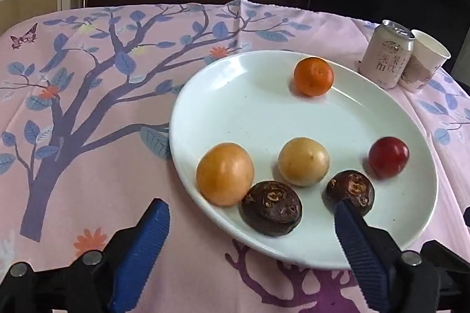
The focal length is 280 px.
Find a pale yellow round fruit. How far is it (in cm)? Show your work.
Pixel: (224, 172)
Opposite edges: (203, 196), (247, 153)
Size in pixels = sqrt((247 - 203)**2 + (196 - 153)**2) = 62 px
Physical size ~ 4.1 cm
Depth = focal length * physical size / size in pixels = 280 * 4.1 / 62 = 18.5 cm
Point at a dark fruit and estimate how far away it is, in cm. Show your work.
Pixel: (271, 206)
Opposite edges: (248, 191), (296, 224)
Size in pixels = sqrt((296 - 248)**2 + (224 - 191)**2) = 58 px
Physical size ~ 4.1 cm
Depth = focal length * physical size / size in pixels = 280 * 4.1 / 58 = 19.8 cm
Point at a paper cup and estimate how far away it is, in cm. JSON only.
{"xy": [430, 53], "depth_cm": 32.5}
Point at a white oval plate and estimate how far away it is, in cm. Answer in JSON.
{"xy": [241, 99], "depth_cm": 28.6}
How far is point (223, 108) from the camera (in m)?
0.270
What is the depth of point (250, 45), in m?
0.380
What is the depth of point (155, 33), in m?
0.370
